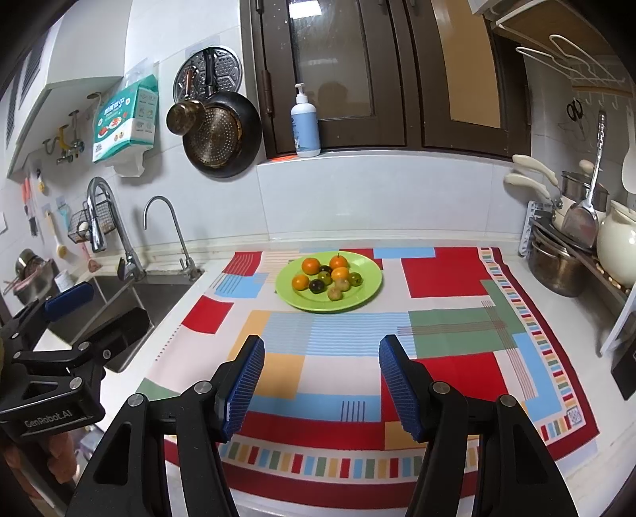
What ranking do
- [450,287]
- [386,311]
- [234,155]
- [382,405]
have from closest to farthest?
[382,405], [386,311], [450,287], [234,155]

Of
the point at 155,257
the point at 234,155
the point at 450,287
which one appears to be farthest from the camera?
the point at 155,257

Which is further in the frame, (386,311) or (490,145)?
(490,145)

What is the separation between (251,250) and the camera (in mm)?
653

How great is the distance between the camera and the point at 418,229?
1.882 ft

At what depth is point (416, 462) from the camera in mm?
194

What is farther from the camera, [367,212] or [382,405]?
[367,212]

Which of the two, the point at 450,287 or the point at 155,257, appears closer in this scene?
the point at 450,287

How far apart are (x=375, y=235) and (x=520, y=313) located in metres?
0.384

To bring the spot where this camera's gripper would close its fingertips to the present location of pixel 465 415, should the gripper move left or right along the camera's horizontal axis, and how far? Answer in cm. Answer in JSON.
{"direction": "right", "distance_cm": 4.4}

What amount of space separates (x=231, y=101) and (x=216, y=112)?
4.3 centimetres

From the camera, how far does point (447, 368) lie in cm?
29.8

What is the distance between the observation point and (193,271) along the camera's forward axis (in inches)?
24.31

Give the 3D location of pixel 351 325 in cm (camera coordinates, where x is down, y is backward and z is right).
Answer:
(8.7, -40.3, 5.0)

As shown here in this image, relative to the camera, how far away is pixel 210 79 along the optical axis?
0.402 m

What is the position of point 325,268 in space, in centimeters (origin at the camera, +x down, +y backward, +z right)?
(-1.0, -51.6, 0.7)

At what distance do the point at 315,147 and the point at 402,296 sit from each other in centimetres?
38.3

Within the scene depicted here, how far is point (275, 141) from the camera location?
56.5 centimetres

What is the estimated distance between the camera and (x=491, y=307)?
0.387 metres

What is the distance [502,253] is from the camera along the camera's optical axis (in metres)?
0.534

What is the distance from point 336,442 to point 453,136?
675mm

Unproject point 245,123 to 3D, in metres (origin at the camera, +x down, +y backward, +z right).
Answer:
(-0.332, -0.449, -0.169)

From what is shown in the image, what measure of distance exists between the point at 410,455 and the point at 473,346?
201mm

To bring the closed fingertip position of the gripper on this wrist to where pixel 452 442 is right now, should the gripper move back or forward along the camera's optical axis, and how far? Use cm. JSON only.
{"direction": "back", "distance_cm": 8.1}

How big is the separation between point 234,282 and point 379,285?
1.083 feet

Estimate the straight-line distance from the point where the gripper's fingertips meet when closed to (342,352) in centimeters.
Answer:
24.0

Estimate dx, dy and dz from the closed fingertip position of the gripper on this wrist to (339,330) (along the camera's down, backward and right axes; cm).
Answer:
(5.7, -26.5, 2.7)
